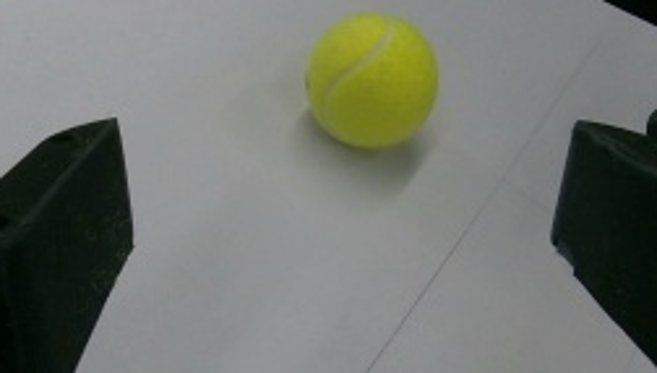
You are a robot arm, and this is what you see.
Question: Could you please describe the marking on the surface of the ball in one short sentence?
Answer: A pale, curved seam line runs across the ball.

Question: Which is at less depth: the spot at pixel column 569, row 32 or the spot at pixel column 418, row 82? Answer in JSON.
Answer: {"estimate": "spot at pixel column 418, row 82"}

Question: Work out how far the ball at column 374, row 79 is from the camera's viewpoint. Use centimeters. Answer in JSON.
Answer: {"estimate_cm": 26.3}

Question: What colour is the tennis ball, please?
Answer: Bright yellow

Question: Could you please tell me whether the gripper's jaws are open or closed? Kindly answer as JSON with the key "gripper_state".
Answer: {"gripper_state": "open"}

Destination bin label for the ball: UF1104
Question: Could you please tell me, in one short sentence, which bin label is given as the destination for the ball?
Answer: The destination bin label for the ball is UF1104.

